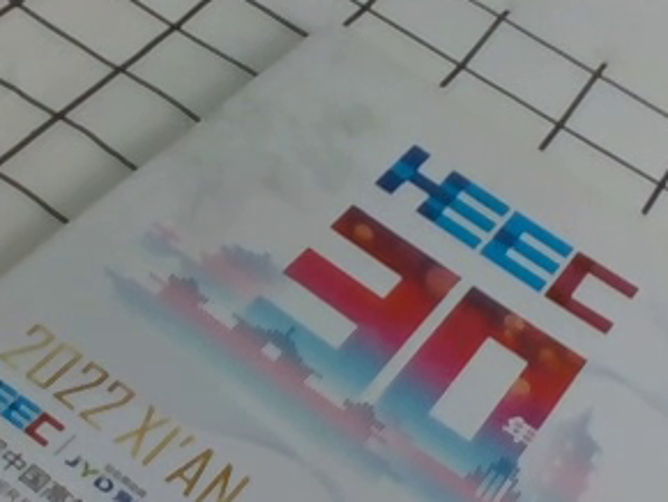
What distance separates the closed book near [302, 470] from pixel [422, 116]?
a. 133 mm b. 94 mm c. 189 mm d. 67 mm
c
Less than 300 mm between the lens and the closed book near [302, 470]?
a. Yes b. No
b
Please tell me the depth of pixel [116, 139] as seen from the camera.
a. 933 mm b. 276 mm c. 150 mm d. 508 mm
d
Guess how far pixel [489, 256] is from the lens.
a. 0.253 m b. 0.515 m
b
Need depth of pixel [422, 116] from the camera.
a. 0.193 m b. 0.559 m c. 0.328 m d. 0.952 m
b
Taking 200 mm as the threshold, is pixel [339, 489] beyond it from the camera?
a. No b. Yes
b
